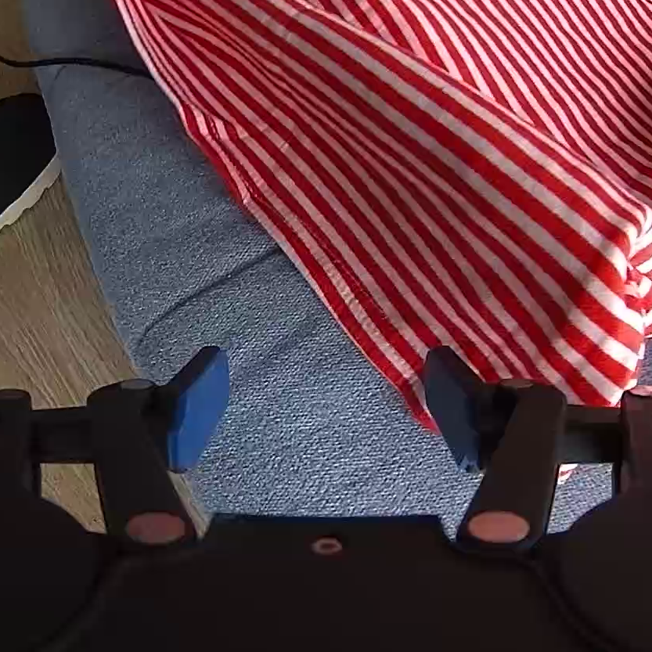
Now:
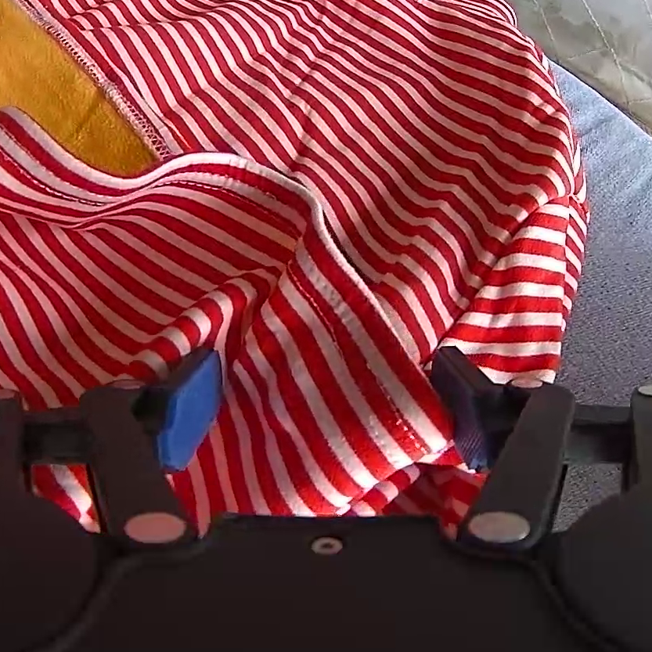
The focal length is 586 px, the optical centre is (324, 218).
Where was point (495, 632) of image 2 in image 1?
on the gripper
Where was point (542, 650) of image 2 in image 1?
on the gripper
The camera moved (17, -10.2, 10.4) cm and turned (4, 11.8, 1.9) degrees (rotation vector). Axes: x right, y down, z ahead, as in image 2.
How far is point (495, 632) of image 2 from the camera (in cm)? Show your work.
Match in image 1: it moves with the camera, so can't triangulate
Estimated depth ≈ 4.0 cm
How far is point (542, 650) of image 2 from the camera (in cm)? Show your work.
Match in image 1: it moves with the camera, so can't triangulate
Estimated depth ≈ 3.6 cm
